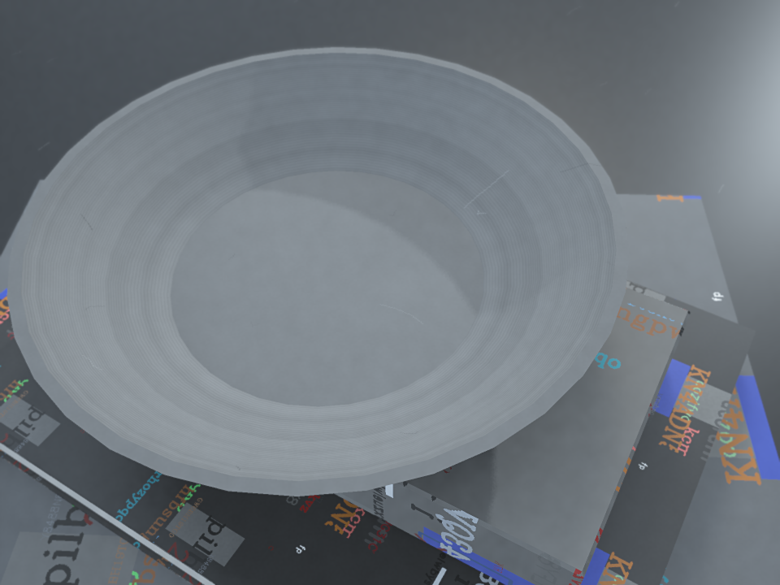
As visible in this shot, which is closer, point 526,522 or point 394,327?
point 526,522

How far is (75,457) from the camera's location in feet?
0.67

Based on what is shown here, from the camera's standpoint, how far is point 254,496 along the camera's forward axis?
7.69 inches

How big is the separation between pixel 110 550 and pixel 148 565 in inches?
0.46

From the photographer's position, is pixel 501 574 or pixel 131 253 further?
pixel 131 253

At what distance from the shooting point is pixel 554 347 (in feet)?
0.55

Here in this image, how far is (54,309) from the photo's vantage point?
6.94 inches

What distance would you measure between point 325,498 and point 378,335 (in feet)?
0.14

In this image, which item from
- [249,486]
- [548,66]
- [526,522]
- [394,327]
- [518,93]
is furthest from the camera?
[548,66]

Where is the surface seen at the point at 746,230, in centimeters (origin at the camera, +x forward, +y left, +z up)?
(31.5, -14.4, 2.5)

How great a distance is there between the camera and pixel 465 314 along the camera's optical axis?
7.67 inches

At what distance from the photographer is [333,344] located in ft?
0.62

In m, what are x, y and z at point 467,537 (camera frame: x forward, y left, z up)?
(0.172, -0.017, -0.054)

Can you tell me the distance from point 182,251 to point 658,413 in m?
0.14

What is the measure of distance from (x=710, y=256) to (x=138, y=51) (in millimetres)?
299

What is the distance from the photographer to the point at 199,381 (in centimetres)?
18.0

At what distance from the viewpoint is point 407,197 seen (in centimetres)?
22.3
